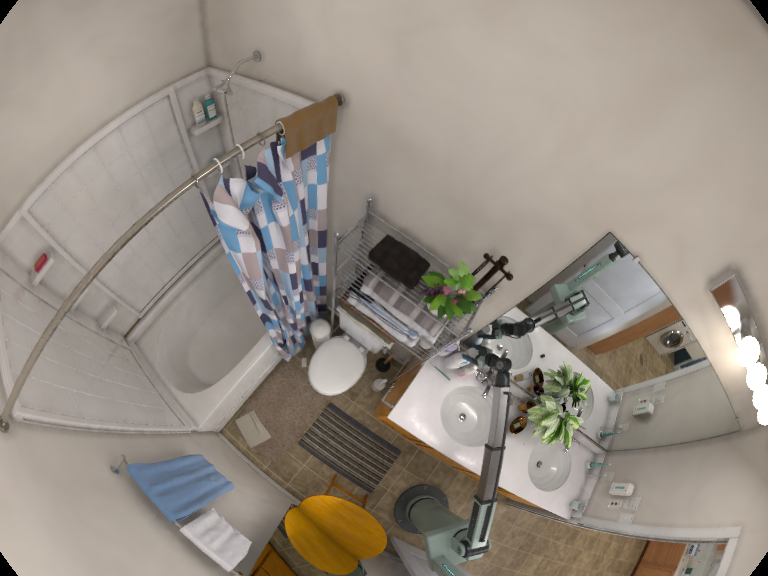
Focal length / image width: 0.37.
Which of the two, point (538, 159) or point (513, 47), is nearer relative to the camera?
point (513, 47)

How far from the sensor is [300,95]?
2.967 ft

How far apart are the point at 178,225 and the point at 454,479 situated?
3.01 metres

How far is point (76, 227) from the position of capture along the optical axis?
0.83 meters

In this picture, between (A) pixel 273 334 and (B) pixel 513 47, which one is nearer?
(B) pixel 513 47

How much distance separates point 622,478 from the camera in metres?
1.06

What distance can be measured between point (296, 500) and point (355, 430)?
791mm

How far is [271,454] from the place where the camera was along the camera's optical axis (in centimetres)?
187.0

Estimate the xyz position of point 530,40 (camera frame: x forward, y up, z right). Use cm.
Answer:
(39.2, 55.4, 32.8)

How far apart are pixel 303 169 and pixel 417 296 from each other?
70.0cm

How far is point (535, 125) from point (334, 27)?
67.8 cm

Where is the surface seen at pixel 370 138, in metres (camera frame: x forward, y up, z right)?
(0.900, 0.531, -0.048)

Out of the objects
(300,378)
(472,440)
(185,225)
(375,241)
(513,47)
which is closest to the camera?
(513,47)

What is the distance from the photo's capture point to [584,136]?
0.48 m

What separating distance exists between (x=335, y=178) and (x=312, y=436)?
1921 millimetres

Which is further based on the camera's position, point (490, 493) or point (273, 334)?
point (273, 334)

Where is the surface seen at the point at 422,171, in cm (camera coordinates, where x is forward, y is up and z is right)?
(88.4, 39.2, 13.0)

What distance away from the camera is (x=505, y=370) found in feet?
3.87

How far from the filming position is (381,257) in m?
1.08

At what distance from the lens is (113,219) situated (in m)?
1.05

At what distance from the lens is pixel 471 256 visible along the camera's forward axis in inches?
40.70

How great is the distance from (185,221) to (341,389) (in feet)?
5.39

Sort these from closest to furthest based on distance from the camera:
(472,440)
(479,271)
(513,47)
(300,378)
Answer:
(513,47) → (479,271) → (472,440) → (300,378)
